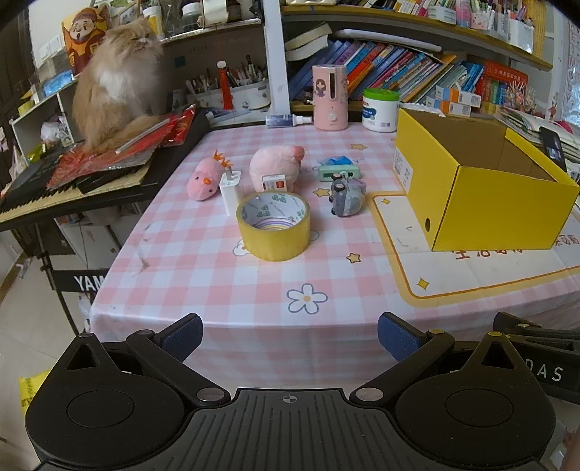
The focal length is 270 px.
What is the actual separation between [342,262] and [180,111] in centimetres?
62.3

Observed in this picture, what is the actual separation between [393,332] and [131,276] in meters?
0.324

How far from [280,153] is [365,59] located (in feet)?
1.774

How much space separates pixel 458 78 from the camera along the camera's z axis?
61.6cm

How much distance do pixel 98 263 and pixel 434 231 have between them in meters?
1.485

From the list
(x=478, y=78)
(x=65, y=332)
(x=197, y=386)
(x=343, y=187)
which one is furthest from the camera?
(x=65, y=332)

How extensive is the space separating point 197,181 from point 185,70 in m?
0.747

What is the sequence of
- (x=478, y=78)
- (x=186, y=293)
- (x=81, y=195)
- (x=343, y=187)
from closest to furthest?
1. (x=186, y=293)
2. (x=343, y=187)
3. (x=81, y=195)
4. (x=478, y=78)

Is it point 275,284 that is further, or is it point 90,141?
point 90,141

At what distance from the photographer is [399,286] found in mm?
276

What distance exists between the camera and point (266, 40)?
1.741 feet

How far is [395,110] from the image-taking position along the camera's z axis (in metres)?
0.568

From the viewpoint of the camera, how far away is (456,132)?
389mm

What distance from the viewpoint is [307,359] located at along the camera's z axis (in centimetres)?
27.8

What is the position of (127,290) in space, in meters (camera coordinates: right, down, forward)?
(-0.207, 0.050, 0.295)

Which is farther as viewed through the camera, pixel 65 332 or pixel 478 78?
pixel 65 332

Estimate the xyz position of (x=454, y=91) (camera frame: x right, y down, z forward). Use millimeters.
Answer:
(490, -478, 603)

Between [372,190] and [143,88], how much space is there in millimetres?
639

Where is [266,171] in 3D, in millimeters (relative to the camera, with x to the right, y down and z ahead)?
(-35, -109, 362)

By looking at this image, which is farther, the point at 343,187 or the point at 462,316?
the point at 343,187

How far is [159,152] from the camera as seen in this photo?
55.0 centimetres

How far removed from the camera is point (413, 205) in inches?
14.63

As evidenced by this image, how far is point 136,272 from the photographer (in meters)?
0.316
